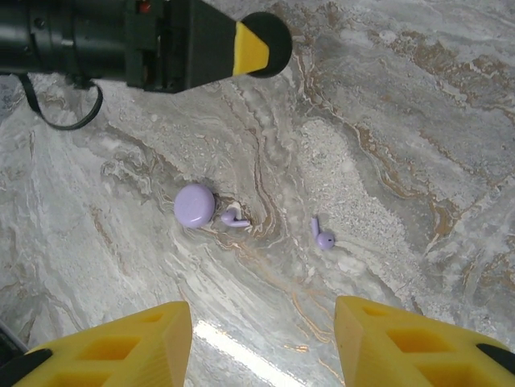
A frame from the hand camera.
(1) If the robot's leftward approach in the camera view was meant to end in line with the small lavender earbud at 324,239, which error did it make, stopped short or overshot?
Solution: overshot
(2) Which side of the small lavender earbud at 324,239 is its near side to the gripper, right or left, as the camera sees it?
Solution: left
